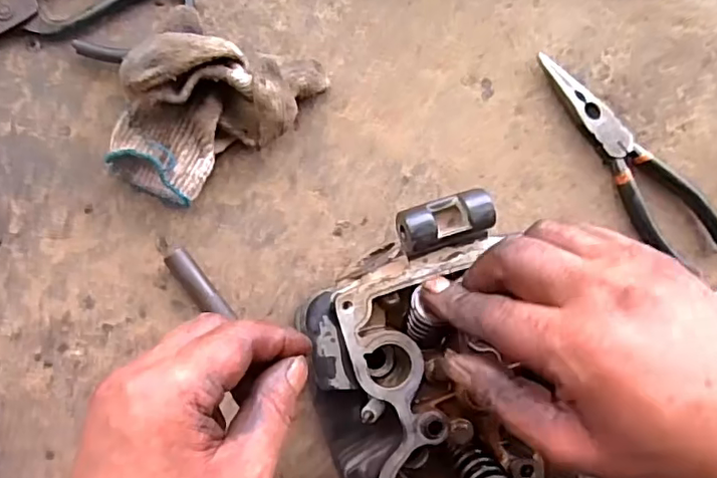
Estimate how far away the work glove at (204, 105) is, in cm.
37.2
